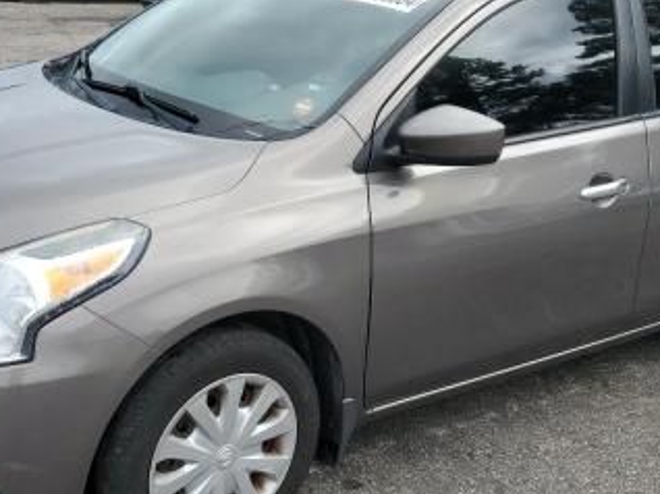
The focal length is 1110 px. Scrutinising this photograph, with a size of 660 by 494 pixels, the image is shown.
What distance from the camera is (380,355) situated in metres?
3.19

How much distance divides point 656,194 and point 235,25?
1549 mm

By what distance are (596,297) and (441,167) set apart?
912 mm

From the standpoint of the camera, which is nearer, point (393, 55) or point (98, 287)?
point (98, 287)

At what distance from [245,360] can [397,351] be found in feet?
1.90

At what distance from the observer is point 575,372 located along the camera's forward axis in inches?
176

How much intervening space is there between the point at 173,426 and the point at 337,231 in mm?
679

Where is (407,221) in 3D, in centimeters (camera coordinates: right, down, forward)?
(22, -7, 315)

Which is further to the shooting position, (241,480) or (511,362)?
(511,362)

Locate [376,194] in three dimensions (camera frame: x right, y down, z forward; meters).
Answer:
(0.13, -0.15, 3.11)

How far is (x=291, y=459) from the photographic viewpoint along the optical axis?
305 cm

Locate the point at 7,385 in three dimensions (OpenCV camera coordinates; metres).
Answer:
(-0.72, 0.31, 2.48)

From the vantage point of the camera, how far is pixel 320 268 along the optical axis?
2.96 m

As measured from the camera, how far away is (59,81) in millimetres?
3743

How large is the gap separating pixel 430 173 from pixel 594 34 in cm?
97

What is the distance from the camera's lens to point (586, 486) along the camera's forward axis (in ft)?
11.8

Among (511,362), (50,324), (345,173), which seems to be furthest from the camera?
(511,362)

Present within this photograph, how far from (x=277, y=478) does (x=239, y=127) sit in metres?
0.99

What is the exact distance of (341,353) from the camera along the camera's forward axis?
10.1ft

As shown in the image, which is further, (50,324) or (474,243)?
(474,243)

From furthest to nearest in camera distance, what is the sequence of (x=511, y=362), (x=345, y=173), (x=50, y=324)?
(x=511, y=362), (x=345, y=173), (x=50, y=324)

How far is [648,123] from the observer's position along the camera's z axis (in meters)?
3.87

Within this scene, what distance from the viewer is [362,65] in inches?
130
